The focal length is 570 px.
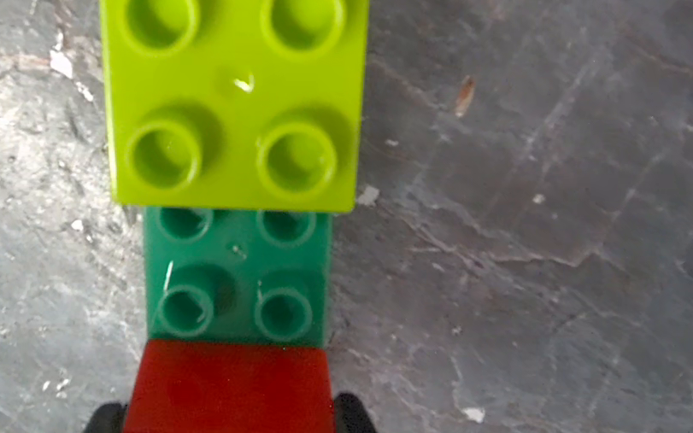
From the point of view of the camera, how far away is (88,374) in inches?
4.89

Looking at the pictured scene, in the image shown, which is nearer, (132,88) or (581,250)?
(132,88)

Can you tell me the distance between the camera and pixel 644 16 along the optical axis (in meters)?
0.111

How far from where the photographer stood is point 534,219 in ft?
0.405

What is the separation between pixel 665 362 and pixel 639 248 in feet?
0.084

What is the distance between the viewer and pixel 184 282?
8.9 centimetres

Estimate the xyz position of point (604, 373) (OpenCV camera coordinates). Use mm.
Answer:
(51, 29, 139)

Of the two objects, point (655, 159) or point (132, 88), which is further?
point (655, 159)

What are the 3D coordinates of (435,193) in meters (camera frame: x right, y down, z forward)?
(0.016, -0.005, 0.119)

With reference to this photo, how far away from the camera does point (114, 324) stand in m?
0.120

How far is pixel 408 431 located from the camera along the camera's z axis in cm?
13.9

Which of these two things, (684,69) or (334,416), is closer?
(334,416)

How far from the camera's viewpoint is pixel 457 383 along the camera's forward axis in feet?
0.445

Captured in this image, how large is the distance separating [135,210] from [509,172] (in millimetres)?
73

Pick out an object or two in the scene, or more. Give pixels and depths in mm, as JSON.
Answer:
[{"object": "lime brick", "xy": [231, 70], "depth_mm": 73}, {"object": "dark green bar", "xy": [237, 274], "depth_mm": 92}]

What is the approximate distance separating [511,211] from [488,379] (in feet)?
0.117

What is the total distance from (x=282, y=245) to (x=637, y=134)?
0.236 feet

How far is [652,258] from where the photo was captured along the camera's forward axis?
0.425ft
